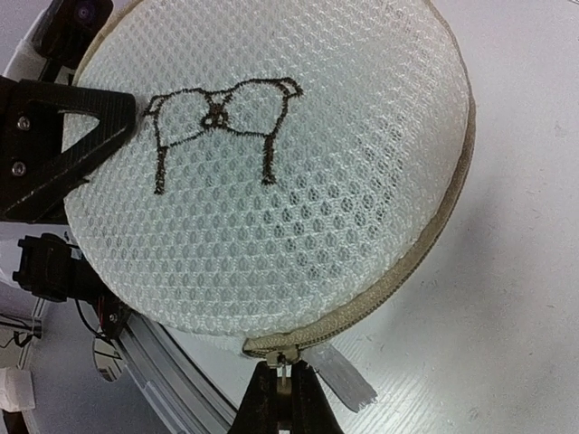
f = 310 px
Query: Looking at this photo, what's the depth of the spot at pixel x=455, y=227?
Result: 255 millimetres
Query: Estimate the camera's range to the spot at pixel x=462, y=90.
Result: 83 millimetres
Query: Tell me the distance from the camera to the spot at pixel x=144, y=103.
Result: 102 millimetres
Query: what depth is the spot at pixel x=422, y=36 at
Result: 87 millimetres
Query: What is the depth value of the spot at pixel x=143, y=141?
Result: 101 millimetres
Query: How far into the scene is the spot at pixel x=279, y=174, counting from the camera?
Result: 90 millimetres
